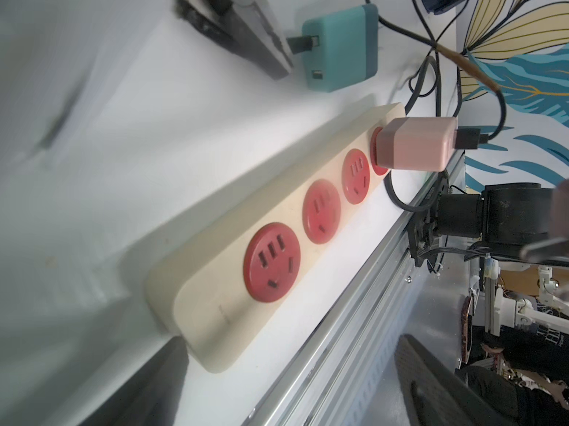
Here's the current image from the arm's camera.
1. If the teal charger should be pushed toward the power strip, do the fingers go on its left or right side in the camera image?
right
2. If detections are sorted by top-left-origin y in descending order, which comes first, the power strip or the teal charger?
the power strip
3. Packing a shelf left to right in the order shown in the photo, does the power strip go in before or after the teal charger?
before
4. If a sonar at the camera pinged, whose echo would come back first, the teal charger or the power strip?
the power strip
